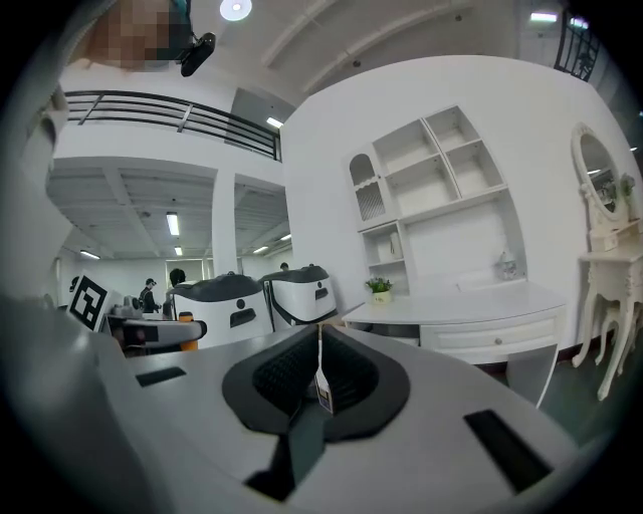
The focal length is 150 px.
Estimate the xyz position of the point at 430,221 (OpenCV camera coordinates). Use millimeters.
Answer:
(762, -232, 937)

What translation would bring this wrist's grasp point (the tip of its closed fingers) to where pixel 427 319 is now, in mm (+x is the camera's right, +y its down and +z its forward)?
(413, 204, 391)

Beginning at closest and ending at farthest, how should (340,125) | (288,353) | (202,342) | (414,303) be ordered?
(288,353), (202,342), (414,303), (340,125)

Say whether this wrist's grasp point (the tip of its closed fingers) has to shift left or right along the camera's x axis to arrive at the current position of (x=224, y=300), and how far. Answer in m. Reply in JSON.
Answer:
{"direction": "left", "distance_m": 0.482}

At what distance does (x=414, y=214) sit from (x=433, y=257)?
0.368 meters

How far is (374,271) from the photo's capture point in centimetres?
107.7

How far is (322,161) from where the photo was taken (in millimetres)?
1595

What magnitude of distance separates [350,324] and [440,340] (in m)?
0.451

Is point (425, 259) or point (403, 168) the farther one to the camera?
point (425, 259)

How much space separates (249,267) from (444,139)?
6824 millimetres

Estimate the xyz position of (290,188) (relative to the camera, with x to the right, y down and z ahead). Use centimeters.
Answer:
(-45.4, -92.5, 201.3)

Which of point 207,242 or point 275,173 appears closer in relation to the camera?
point 275,173

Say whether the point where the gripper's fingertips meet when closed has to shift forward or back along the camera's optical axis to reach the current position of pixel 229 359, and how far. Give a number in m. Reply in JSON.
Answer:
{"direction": "back", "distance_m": 0.055}

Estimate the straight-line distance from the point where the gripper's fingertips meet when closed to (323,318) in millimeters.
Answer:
1132

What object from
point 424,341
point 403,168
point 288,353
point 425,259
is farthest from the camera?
point 425,259

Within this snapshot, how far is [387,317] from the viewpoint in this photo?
0.629 m

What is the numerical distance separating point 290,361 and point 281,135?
3139 millimetres

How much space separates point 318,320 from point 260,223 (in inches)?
137.58

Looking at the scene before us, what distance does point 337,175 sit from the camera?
1458 millimetres

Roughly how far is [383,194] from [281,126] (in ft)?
8.585

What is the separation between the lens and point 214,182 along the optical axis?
1.463 meters

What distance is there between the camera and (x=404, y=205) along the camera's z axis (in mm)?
1057

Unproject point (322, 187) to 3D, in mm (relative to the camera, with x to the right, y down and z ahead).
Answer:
(-13, -742, 1607)

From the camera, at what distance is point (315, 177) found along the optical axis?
1.665 metres

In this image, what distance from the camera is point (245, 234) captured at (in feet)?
14.550

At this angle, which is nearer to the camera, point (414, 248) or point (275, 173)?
point (414, 248)

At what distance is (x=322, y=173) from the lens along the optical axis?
62.88 inches
